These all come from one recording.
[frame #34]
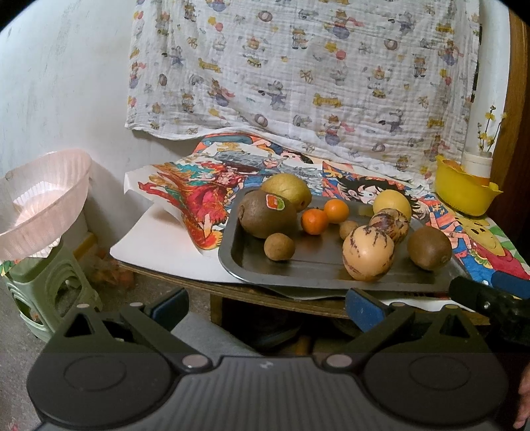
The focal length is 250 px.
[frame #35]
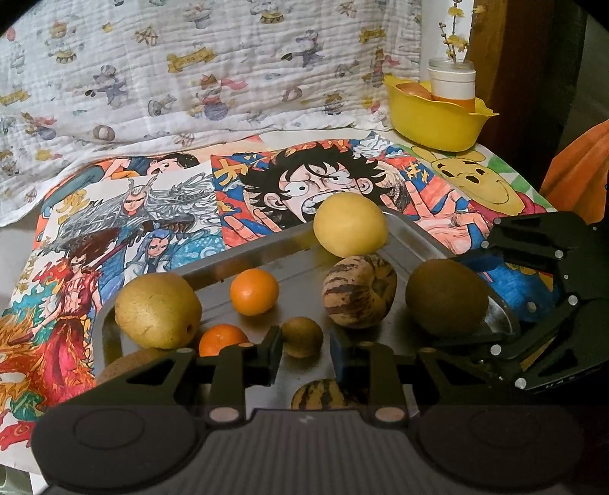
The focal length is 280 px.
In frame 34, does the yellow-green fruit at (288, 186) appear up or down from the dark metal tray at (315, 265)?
up

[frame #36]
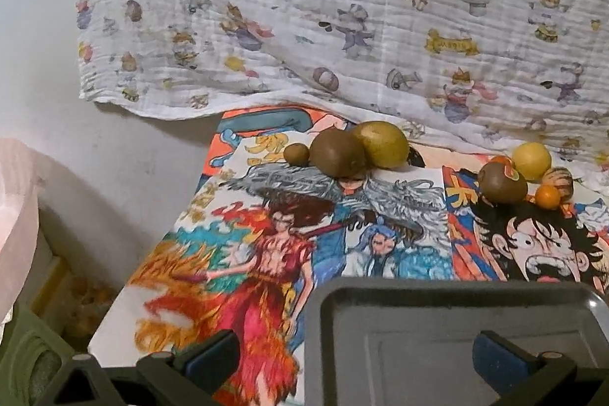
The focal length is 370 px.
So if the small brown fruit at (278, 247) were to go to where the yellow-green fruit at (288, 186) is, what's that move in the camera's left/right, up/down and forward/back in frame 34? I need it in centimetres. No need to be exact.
1 cm right, 7 cm up, 7 cm forward

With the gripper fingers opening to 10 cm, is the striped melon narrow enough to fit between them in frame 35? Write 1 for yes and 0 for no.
1

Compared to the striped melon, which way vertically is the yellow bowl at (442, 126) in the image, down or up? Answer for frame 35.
up

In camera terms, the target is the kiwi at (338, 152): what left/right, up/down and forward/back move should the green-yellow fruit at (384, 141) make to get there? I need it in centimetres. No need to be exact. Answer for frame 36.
5 cm left, 2 cm down, 2 cm back

